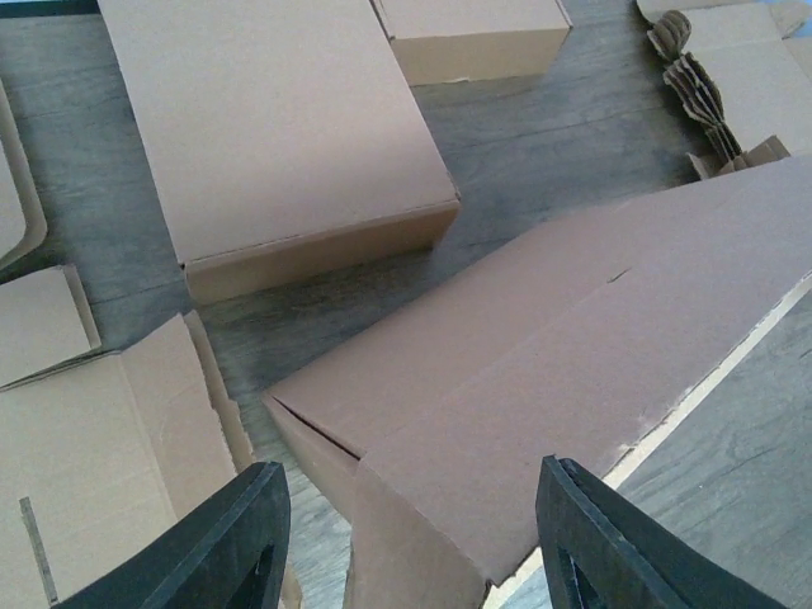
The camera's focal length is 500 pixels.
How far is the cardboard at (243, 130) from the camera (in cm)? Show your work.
Real size ≈ 18.1 cm
Endpoints: (148, 160), (404, 81)
Size in the image = √((404 - 148)² + (160 - 81)²) = 268 px
Depth = focal length × real size / size in the image = 500 × 18.1 / 268 = 33.8 cm
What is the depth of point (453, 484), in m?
0.13
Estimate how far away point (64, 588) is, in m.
0.26
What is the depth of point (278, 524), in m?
0.09
